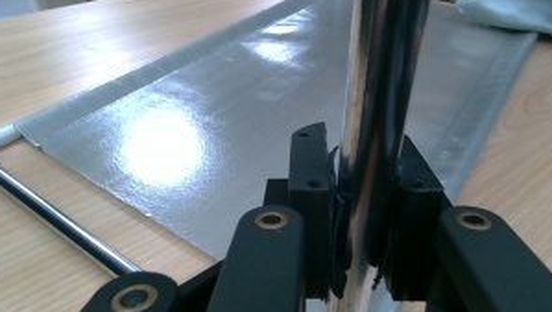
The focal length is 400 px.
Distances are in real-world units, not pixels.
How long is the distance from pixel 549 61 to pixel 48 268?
40.7cm

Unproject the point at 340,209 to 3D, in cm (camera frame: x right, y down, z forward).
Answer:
(1.3, 1.1, 8.1)

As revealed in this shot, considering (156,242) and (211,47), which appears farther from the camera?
(211,47)

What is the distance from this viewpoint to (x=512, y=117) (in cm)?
27.7

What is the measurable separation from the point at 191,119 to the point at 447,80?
8.21 inches

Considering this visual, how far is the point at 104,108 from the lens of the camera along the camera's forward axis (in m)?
0.311

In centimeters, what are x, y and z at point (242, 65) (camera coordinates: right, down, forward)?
(-2.8, -8.0, 35.7)

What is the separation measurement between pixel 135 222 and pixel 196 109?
111 mm

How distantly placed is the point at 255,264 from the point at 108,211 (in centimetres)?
18.6

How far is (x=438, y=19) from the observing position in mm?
430

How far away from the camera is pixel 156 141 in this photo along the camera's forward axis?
274 millimetres

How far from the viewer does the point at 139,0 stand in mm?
512

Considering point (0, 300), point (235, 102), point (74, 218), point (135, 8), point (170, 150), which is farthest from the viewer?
point (135, 8)

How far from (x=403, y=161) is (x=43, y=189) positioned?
22.5cm

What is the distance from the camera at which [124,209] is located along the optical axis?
227 mm

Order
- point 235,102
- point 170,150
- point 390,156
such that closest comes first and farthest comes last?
point 390,156 → point 170,150 → point 235,102

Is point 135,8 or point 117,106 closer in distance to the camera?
point 117,106

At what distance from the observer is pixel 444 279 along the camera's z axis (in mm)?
74

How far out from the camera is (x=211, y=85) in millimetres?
331

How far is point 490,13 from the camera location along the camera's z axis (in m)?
0.394

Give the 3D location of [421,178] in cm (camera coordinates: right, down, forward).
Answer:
(3.0, 0.5, 8.1)

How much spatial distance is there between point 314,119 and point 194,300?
0.743 ft
